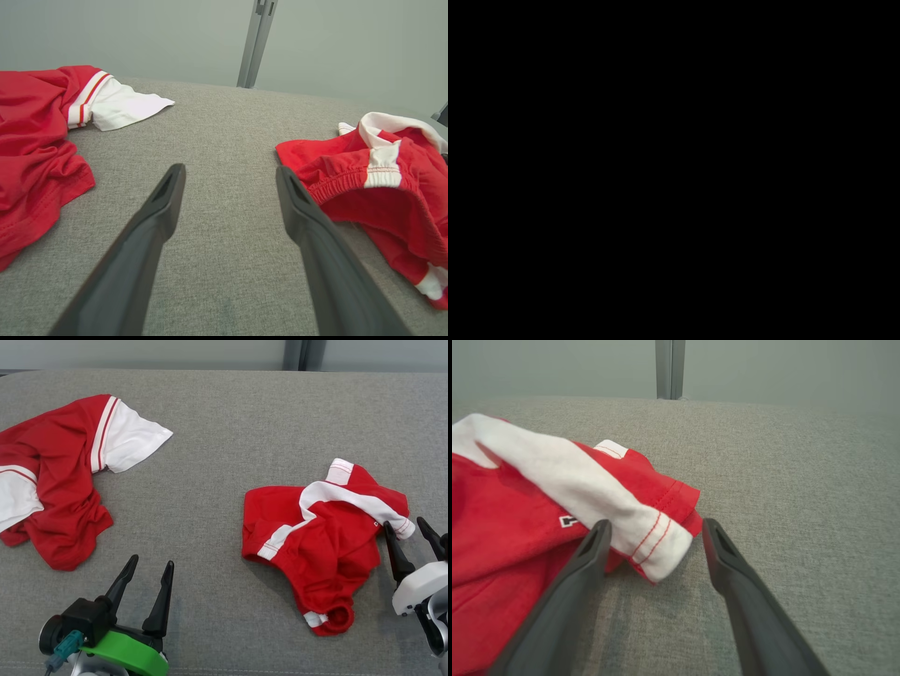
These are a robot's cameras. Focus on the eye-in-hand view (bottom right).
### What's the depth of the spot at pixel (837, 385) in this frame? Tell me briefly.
It's roughly 562mm from the lens.

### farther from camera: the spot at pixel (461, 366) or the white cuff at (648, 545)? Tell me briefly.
I'd go with the spot at pixel (461, 366).

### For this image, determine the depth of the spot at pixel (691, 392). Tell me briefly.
611mm.

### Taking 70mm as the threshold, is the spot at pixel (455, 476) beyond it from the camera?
yes

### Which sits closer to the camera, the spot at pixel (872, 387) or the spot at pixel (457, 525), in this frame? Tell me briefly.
It looks like the spot at pixel (457, 525) is nearer.

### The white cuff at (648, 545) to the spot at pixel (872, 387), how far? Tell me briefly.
They're about 712mm apart.

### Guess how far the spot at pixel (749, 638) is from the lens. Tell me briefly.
About 64mm.

